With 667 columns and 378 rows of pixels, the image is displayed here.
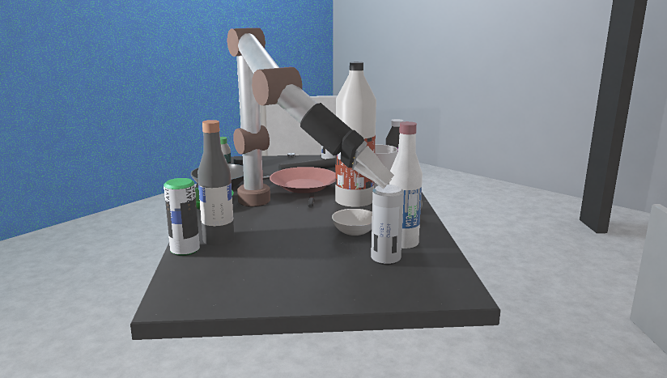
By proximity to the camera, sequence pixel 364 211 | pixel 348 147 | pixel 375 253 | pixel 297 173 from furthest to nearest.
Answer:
1. pixel 297 173
2. pixel 364 211
3. pixel 375 253
4. pixel 348 147

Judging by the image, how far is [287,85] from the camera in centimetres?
88.5

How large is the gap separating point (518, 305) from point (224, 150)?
1684 millimetres

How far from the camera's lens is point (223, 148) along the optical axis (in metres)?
1.463

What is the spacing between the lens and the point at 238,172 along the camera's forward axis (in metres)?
1.443

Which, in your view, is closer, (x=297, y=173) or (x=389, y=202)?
(x=389, y=202)

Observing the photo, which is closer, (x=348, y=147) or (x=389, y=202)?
(x=348, y=147)

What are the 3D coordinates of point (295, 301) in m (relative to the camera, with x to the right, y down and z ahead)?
(-0.060, 0.174, 0.884)

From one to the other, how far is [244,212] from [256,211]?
24 mm

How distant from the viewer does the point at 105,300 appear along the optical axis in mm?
2597

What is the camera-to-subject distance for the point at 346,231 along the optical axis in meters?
1.101

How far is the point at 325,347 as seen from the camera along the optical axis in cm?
226.0

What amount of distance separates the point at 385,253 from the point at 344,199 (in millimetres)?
304

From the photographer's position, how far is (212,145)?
1.028 metres

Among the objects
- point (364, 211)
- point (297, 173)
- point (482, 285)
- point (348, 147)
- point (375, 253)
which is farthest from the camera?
point (297, 173)

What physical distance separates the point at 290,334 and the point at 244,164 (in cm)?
126.8

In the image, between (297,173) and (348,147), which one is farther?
(297,173)

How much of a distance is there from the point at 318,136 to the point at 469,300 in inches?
13.59

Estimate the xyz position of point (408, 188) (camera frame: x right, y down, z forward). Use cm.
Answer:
(13.5, -0.1, 102.8)

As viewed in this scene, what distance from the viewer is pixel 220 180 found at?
1039 millimetres

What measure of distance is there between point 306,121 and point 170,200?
30.0cm

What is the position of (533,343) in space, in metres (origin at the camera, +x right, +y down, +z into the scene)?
(0.802, 0.619, 2.289)

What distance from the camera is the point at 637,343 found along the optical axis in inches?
90.20
